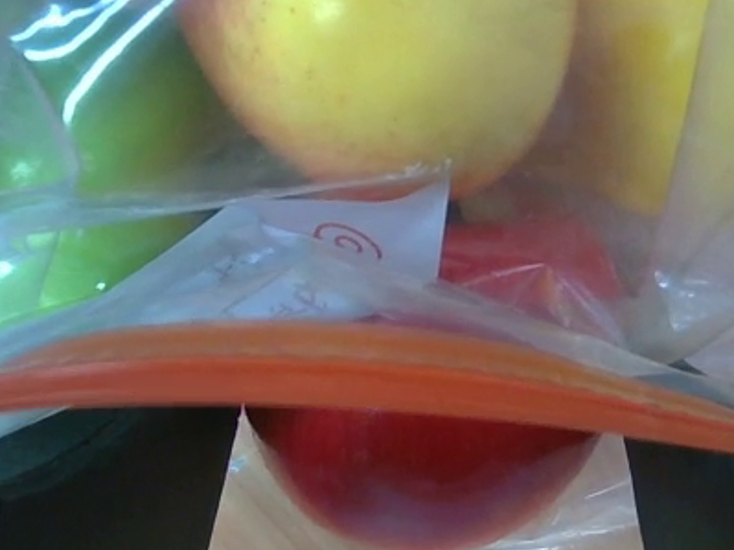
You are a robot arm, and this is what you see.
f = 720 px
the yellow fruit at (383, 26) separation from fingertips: 65 millimeters
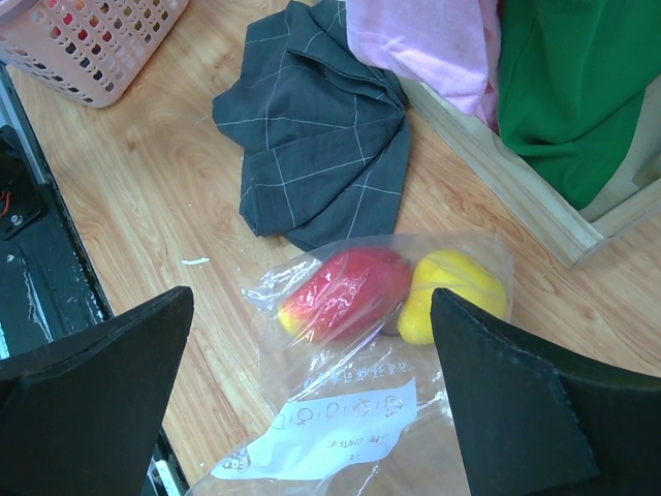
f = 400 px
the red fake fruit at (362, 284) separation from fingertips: 169 millimeters
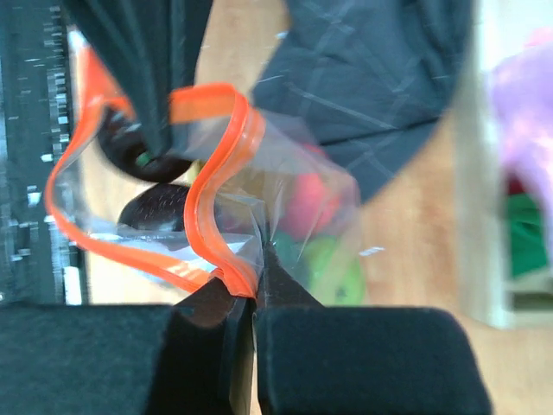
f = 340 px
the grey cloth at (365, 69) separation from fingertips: 262 millimeters
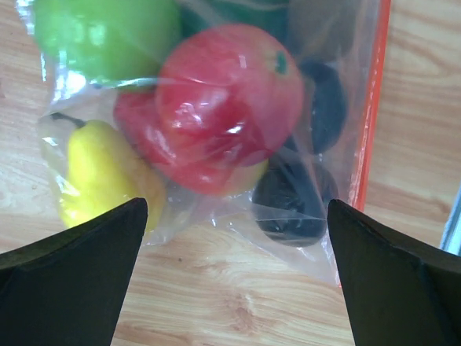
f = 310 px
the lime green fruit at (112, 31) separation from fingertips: 112 millimeters
